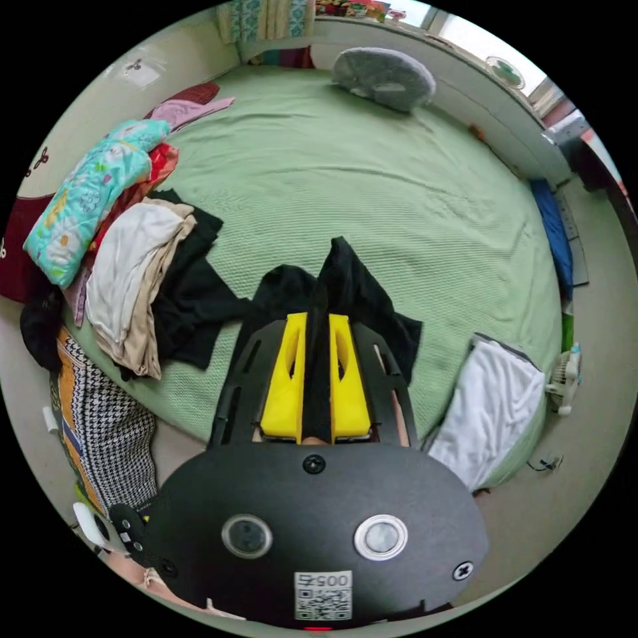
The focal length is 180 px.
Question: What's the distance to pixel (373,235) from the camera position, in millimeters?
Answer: 313mm

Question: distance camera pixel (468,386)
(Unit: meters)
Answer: 0.261m

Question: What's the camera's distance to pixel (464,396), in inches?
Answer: 10.1in

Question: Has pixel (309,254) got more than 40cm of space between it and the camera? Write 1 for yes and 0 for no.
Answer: 0

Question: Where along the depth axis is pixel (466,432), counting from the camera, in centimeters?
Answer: 22.9cm

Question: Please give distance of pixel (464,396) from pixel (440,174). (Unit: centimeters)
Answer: 57.7cm

